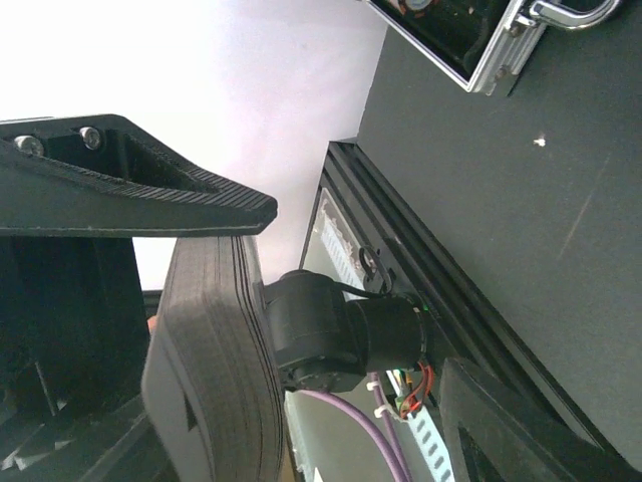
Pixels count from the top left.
Q: Tell me the distance from the camera to the surface at (476, 297). I need it in inches. Use a full sentence.
A: The surface at (476, 297) lies at roughly 11.6 inches from the camera.
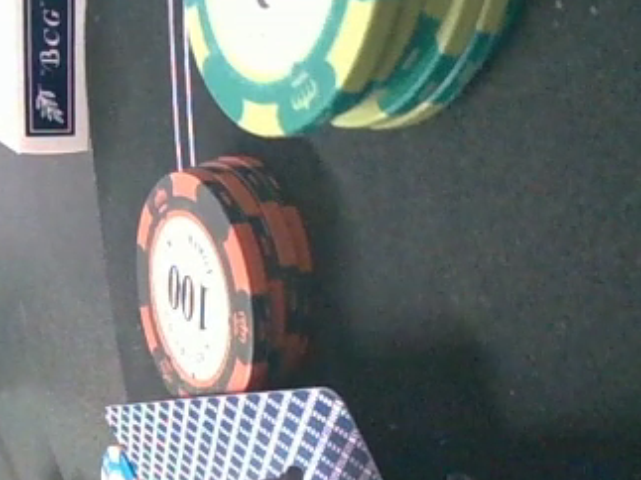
Q: Tell me the distance from the camera to the surface at (247, 332). I need it in inches. Use a full sentence.
A: The surface at (247, 332) lies at roughly 4.3 inches from the camera.
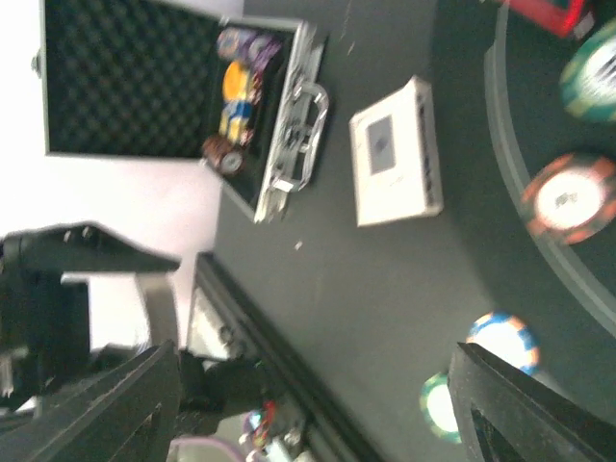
Q: Tell me the distance from the camera to the surface at (97, 315). I need it in inches. Use a full sentence.
A: The surface at (97, 315) lies at roughly 25.7 inches from the camera.
